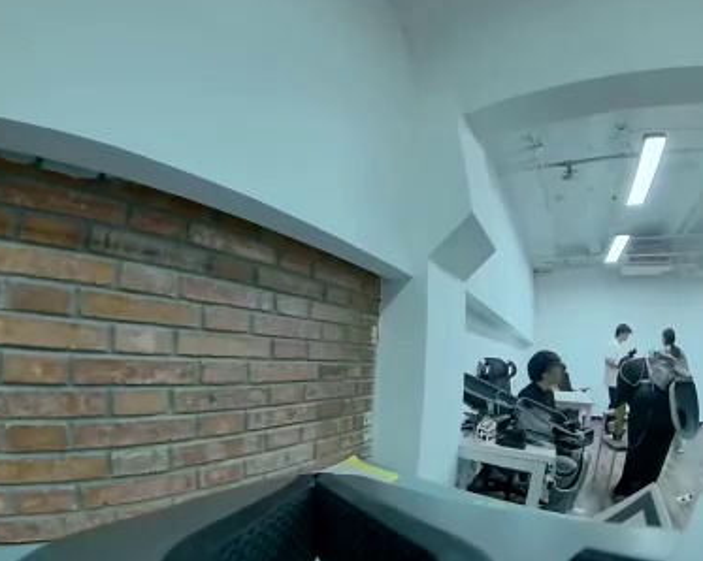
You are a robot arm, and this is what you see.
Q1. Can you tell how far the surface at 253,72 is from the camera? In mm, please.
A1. 560 millimeters, roughly.

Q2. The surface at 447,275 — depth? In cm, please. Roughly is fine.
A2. About 113 centimeters.

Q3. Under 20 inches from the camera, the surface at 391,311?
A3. No.

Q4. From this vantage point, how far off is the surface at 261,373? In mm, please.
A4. Estimated at 629 millimeters.

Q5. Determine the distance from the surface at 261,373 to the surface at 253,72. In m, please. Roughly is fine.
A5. Around 0.70 meters, point to point.

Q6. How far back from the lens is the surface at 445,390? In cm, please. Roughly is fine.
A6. 102 centimeters.

